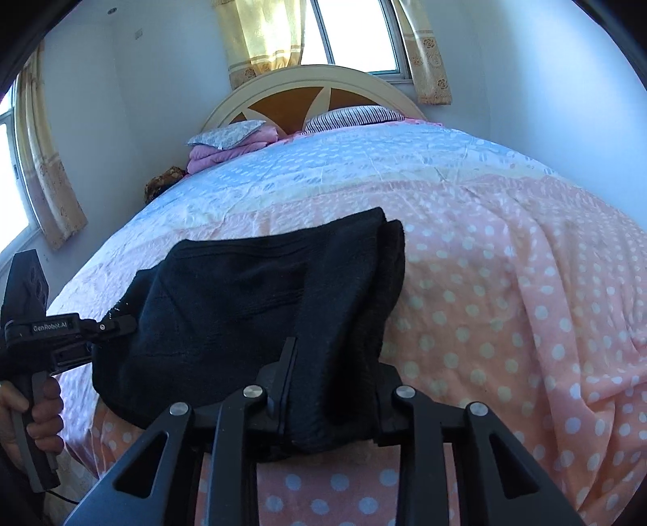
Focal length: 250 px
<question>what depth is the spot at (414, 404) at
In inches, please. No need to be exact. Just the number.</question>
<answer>3</answer>
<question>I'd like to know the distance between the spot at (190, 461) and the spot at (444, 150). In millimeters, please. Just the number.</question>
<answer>691</answer>
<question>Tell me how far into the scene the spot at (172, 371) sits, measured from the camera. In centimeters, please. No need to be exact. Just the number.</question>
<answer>14</answer>
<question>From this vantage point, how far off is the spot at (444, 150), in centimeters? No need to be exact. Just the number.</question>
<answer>52</answer>
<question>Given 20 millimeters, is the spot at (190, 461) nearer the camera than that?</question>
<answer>No</answer>
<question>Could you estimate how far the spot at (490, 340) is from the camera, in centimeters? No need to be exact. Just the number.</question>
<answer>13</answer>
